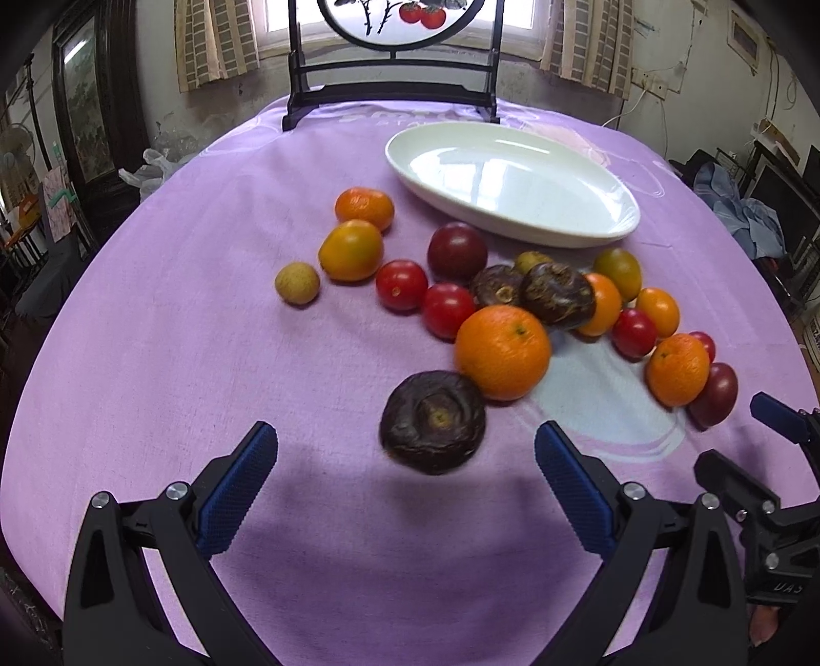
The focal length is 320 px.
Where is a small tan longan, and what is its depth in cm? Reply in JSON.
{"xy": [297, 283], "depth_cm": 17.1}
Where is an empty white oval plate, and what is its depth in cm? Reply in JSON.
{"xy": [512, 179], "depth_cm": 28.3}
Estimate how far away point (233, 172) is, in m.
0.296
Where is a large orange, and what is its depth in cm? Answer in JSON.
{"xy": [503, 351], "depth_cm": 12.7}
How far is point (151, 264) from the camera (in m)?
0.209
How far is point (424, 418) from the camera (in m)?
0.123
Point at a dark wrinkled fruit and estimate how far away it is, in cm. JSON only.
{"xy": [433, 421], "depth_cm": 12.2}
